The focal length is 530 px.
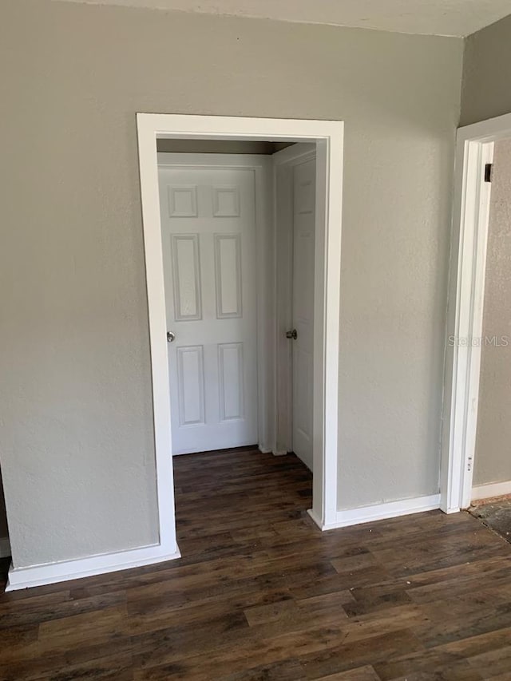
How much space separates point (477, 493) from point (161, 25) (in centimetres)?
285

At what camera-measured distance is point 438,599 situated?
2252 millimetres

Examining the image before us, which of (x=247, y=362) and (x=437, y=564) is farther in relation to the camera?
(x=247, y=362)

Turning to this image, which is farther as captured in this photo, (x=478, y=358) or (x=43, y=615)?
(x=478, y=358)

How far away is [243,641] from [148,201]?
1.81 m

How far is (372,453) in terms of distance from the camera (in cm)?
281

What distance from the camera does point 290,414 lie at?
3709 millimetres

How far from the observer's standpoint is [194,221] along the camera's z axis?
3447mm

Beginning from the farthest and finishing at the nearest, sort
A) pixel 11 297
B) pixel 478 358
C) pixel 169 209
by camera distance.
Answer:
pixel 169 209
pixel 478 358
pixel 11 297

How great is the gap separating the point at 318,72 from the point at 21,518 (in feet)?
7.81

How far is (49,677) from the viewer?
1892 millimetres

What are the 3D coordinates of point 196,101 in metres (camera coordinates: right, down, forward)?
(-0.25, -1.01, 2.23)

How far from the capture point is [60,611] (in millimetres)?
2221

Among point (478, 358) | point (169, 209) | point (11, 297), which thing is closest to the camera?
point (11, 297)

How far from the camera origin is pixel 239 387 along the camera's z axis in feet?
12.3

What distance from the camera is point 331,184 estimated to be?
2.46 m

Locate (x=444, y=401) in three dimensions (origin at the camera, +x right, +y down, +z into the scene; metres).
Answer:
(1.02, 0.33, 2.86)

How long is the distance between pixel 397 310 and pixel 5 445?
6.36ft

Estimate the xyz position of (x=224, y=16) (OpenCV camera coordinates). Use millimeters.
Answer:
(-127, -1344, 2189)

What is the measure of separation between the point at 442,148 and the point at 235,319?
1.70 meters

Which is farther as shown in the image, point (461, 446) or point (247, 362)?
point (247, 362)

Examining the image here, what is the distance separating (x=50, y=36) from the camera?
2.03 metres

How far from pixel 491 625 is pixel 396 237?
1.74 meters
